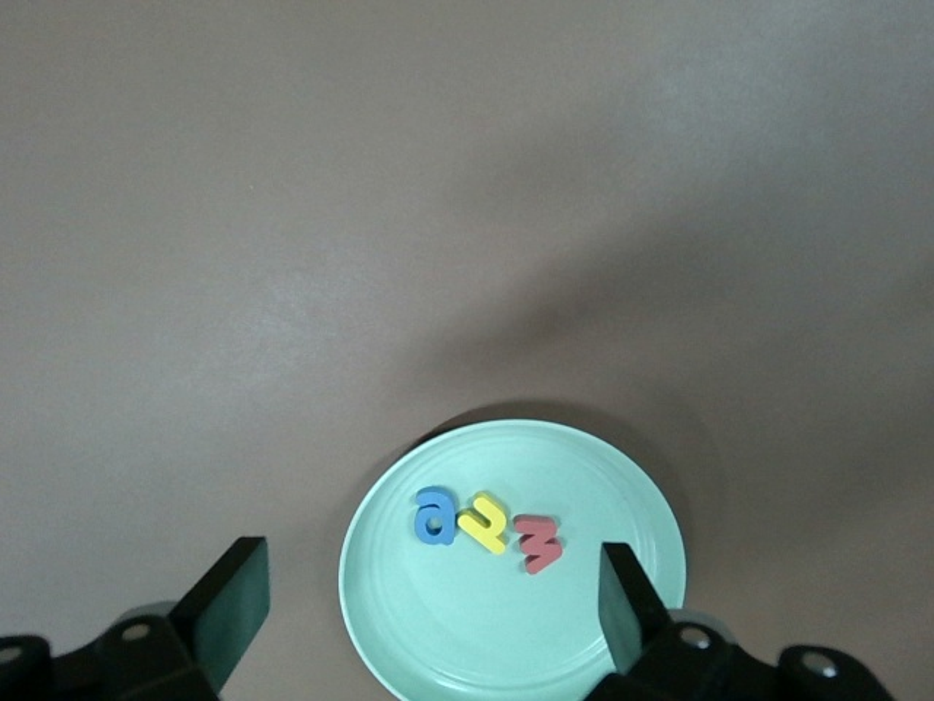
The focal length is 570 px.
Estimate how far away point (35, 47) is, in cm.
29.4
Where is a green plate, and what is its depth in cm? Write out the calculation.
Position in the image: (453, 621)
Endpoints: (340, 560), (685, 560)
Apparent size = 685 - 340 = 345 px
Physical size: about 19.6 cm
Depth = focal length * physical size / apparent size = 570 * 19.6 / 345 = 32.4 cm
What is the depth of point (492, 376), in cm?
32.8
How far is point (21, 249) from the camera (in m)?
0.312
